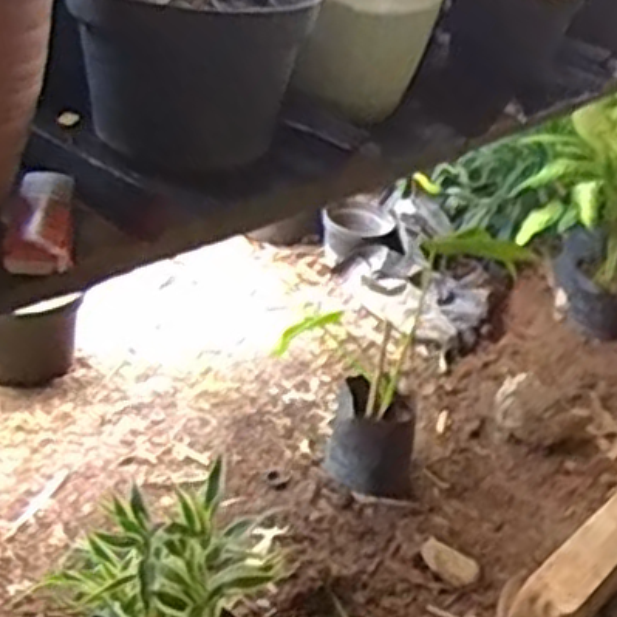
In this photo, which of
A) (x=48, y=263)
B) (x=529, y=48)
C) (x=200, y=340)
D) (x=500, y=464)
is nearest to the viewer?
(x=48, y=263)

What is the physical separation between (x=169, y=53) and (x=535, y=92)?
61.2 cm

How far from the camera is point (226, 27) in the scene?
31.40 inches

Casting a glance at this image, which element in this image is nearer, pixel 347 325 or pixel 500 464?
pixel 500 464

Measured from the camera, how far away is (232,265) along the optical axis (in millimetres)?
2303

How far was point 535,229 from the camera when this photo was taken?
7.194ft

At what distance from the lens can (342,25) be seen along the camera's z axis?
0.978 metres

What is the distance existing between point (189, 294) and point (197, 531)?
3.779 ft

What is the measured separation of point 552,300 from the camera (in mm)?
2359

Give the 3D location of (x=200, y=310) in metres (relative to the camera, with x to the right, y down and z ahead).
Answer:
(-0.234, 0.004, 2.115)

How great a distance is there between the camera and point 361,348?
2035 mm

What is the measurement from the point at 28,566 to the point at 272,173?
82.0cm

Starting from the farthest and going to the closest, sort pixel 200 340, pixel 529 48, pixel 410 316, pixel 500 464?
pixel 410 316
pixel 200 340
pixel 500 464
pixel 529 48

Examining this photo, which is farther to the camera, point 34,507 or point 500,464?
point 500,464

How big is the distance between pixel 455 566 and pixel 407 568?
0.075 meters

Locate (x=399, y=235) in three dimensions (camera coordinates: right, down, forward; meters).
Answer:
(0.207, -0.164, 2.258)

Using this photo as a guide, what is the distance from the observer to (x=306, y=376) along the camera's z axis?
1.953 metres

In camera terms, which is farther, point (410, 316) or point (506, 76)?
point (410, 316)

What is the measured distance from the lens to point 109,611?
3.572 feet

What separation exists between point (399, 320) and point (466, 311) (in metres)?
0.150

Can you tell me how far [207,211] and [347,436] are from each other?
88.3 cm

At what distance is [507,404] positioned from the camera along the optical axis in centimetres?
185.5

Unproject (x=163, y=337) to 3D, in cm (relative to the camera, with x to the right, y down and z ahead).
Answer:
(-29.4, 6.0, 197.7)
